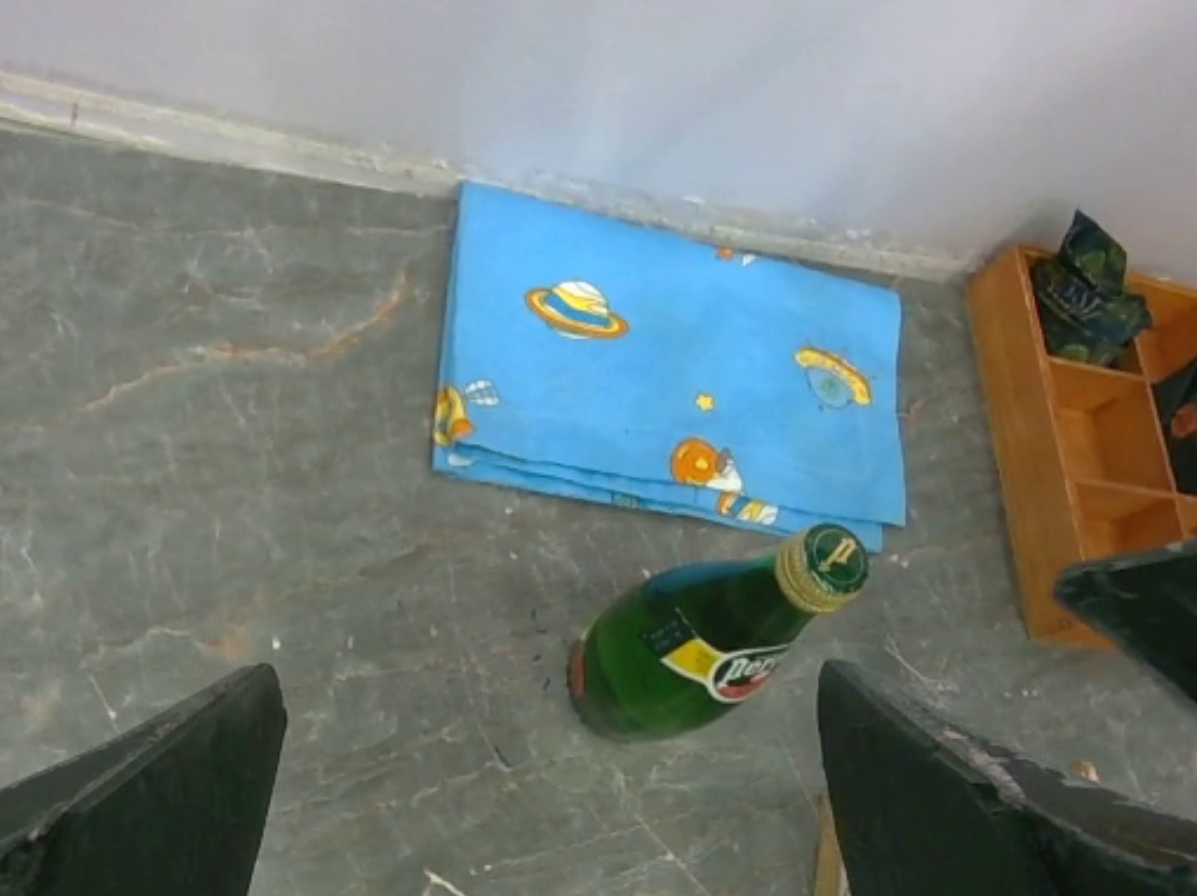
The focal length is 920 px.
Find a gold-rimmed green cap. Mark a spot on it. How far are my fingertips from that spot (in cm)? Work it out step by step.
Where the fingertips would meet: pixel (545, 681), depth: about 14.9 cm
Gold-rimmed green cap: pixel (824, 563), depth: about 29.2 cm
Forward = object depth - fingertip depth = 29.2 - 14.9 = 14.3 cm
Right of the fingertips: about 8.6 cm
Down from the fingertips: about -1.9 cm
Total distance = sqrt(forward^2 + right^2 + down^2) = sqrt(14.3^2 + 8.6^2 + (-1.9)^2) = 16.8 cm
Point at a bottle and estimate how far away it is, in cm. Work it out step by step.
Location: (690, 640)
Opposite edges: (689, 568), (751, 692)
Size in pixels = sqrt((751 - 689)^2 + (692 - 568)^2) = 139 px
Physical size: about 5.4 cm
Depth = focal length * physical size / size in pixels = 920 * 5.4 / 139 = 35.7 cm
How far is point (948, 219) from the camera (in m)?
0.589
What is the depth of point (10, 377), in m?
0.418
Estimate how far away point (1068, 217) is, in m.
0.597
